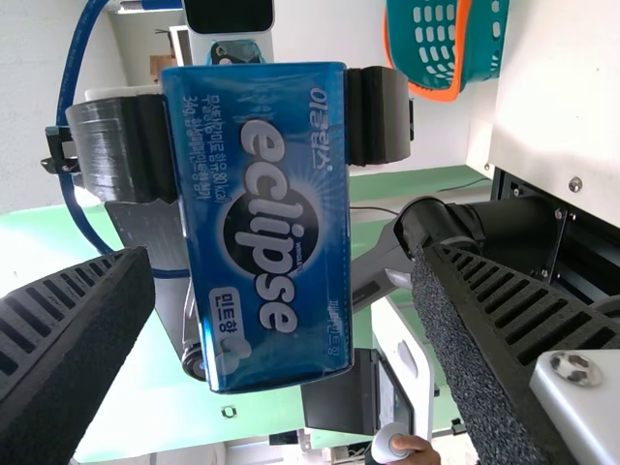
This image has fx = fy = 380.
the blue box located at (261, 339) end-to-end length (inches): 3.0
the blue box located at (261, 339) width, estimated (inches): 1.5
